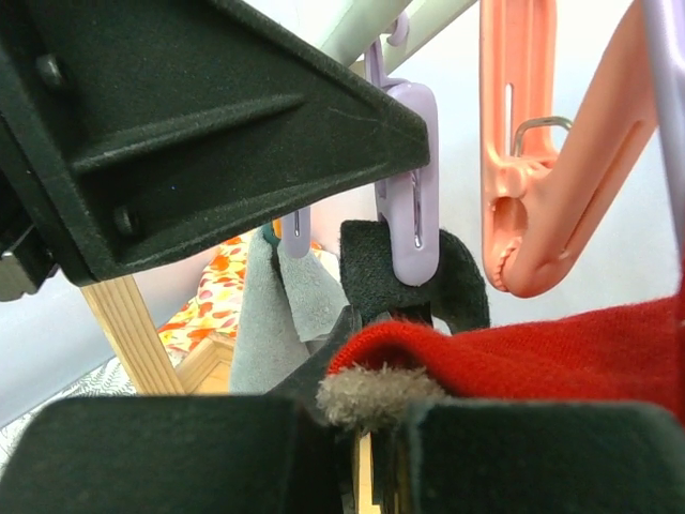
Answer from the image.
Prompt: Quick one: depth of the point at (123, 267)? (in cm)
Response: 10.1 centimetres.

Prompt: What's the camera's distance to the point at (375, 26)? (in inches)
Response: 4.8 inches.

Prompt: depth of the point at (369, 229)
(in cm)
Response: 14.2 centimetres.

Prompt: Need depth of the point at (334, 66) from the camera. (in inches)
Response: 4.2 inches.

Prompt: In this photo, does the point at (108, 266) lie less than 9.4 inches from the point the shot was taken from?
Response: Yep.

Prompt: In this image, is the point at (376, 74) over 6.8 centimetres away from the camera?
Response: Yep.

